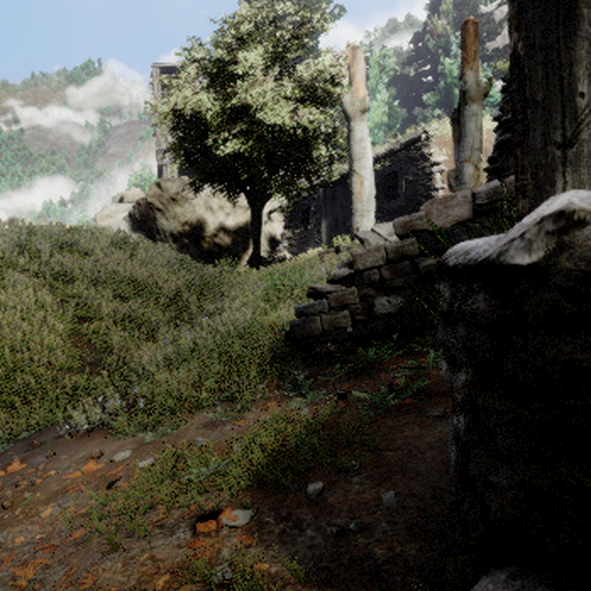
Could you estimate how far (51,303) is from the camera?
6.13 meters

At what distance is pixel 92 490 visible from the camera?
2.58 metres

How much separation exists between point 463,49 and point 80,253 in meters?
6.20

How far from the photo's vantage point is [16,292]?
19.4 ft

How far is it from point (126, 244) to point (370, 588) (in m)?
10.1

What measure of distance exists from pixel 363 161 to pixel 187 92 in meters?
4.87

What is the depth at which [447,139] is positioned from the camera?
677 inches

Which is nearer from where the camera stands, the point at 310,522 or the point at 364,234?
the point at 310,522

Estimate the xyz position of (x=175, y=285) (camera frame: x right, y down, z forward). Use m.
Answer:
(-2.03, -0.14, 8.99)

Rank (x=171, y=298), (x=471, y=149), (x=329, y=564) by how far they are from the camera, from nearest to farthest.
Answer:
(x=329, y=564)
(x=471, y=149)
(x=171, y=298)

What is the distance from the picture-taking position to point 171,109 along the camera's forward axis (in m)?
15.3

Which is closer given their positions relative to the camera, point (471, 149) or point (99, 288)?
point (471, 149)

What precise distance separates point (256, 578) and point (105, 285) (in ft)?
22.2

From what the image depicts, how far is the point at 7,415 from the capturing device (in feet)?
14.7

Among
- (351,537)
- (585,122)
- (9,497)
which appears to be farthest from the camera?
(9,497)

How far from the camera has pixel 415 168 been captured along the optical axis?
694 inches

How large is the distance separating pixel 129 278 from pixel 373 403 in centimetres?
649

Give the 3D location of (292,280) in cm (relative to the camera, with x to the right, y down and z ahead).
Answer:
(-7, -16, 717)

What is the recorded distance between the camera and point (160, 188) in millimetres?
24497

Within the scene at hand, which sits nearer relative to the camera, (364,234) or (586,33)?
(586,33)

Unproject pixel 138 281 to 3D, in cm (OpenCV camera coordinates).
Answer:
(-249, -19, 837)

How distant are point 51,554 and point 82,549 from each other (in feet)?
0.49

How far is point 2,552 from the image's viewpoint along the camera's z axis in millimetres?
2146
